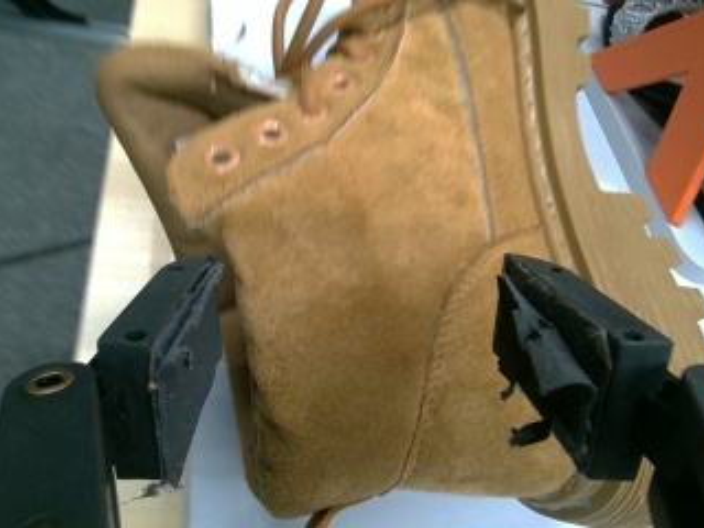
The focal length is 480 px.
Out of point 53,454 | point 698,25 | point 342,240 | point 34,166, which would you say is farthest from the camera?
point 34,166

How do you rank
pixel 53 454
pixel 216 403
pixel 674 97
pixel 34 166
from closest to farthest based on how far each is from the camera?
pixel 53 454
pixel 216 403
pixel 674 97
pixel 34 166

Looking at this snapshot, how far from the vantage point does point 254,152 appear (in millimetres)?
124

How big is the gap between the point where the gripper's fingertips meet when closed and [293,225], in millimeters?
23

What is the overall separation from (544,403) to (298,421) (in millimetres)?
58

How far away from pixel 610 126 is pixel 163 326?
0.345 metres

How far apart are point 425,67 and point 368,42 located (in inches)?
0.75

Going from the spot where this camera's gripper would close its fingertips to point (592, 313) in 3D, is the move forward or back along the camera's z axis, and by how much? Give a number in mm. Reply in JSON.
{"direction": "back", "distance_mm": 34}

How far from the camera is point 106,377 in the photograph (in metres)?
0.065

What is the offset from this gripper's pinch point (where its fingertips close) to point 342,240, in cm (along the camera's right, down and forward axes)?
(-0.5, -0.8, 1.2)

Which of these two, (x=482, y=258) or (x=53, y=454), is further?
(x=482, y=258)

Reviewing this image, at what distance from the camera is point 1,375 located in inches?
27.96

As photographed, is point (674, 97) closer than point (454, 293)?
No

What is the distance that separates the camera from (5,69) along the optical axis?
3.149 ft

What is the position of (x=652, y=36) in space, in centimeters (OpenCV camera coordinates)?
(18.3, -13.9, 30.3)

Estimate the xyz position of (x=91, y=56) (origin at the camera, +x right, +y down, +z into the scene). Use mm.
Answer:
(-591, -471, 1036)

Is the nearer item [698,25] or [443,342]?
[443,342]

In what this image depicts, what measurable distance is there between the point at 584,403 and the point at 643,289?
0.292ft

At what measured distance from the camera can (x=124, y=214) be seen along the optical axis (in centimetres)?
22.4

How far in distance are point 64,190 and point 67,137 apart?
0.130 m

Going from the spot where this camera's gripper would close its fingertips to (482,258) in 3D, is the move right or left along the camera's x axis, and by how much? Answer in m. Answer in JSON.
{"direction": "right", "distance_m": 0.033}

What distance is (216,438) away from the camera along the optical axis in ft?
0.578

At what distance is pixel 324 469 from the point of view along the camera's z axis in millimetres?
119

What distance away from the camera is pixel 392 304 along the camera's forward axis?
0.125 m

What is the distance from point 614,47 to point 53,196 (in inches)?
36.03

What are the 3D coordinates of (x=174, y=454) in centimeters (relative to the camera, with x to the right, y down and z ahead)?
(-2.7, 2.9, 7.2)

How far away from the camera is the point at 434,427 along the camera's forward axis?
0.126 m
